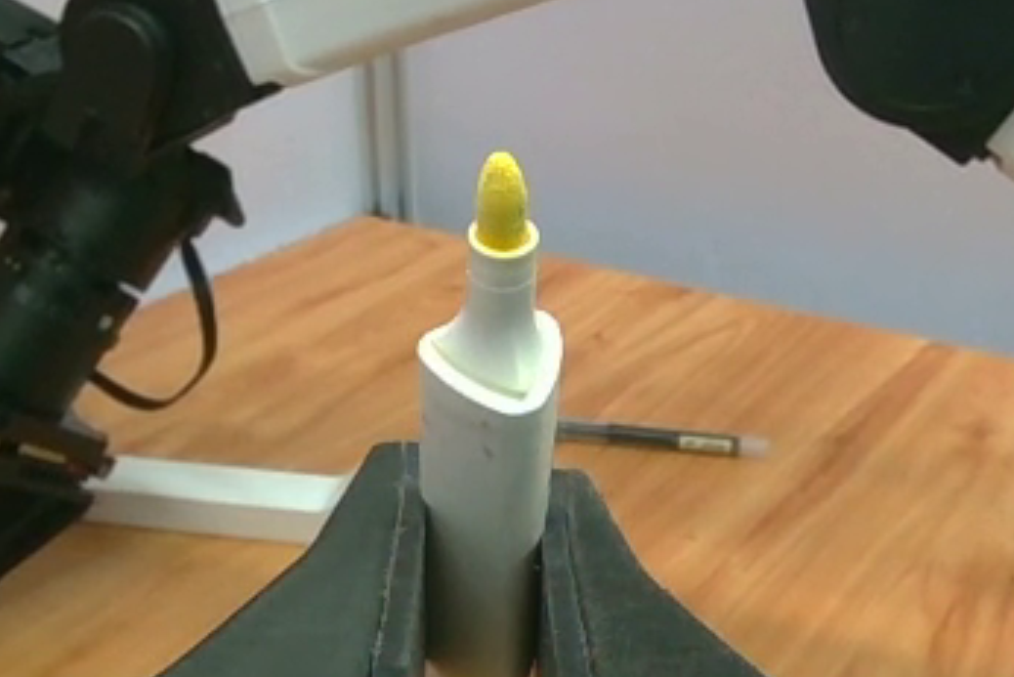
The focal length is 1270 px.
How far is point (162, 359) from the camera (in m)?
0.749
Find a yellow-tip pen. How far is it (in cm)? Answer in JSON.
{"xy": [490, 397], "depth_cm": 10.6}
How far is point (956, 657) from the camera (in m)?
0.484
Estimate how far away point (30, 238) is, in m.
0.457
